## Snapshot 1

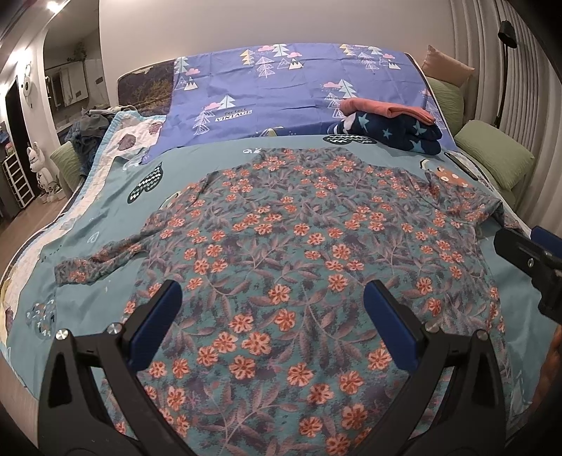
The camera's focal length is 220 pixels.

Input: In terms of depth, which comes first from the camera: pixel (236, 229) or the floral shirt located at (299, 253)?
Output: The floral shirt located at (299, 253)
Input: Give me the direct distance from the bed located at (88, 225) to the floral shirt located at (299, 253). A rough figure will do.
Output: ~65 cm
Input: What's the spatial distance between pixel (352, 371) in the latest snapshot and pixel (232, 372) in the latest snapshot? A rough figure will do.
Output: ~9 cm
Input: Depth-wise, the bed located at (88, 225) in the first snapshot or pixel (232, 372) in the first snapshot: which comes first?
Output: Pixel (232, 372) in the first snapshot
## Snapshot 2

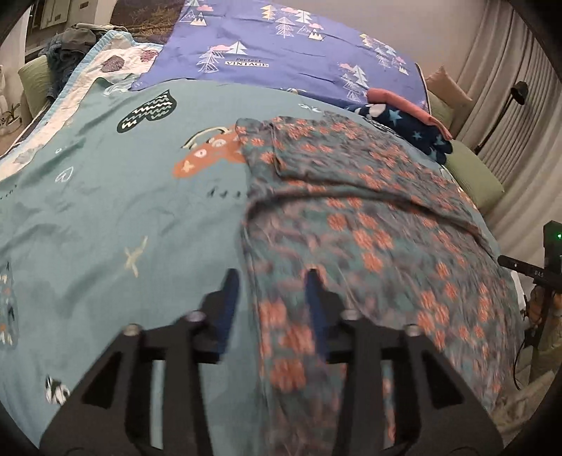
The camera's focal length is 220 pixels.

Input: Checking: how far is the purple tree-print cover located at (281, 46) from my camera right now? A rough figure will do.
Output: ~75 cm
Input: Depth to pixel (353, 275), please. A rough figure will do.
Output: ~15 cm
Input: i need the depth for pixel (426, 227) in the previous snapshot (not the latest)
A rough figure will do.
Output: ~23 cm
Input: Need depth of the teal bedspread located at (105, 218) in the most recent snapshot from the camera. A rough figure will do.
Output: ~21 cm
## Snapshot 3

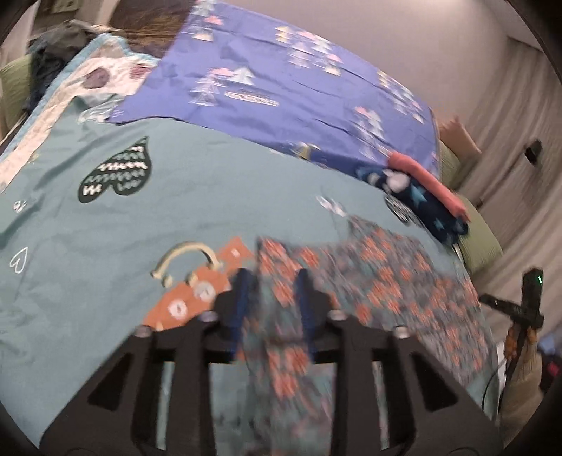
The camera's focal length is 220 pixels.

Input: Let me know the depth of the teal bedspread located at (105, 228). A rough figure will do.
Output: ~23 cm
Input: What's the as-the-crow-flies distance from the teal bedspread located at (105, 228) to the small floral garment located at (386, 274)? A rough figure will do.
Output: ~37 cm
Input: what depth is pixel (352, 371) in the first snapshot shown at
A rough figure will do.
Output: ~12 cm
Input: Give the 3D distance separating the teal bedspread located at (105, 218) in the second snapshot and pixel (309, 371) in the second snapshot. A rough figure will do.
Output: ~26 cm
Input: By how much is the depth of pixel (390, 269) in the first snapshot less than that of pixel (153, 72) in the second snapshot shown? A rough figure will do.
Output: 38 cm
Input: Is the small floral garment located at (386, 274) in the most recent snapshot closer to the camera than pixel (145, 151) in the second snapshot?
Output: Yes
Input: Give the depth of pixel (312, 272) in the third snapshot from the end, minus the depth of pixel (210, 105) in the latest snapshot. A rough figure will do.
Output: -35 cm
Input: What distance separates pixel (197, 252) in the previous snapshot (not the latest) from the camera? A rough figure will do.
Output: ~16 cm
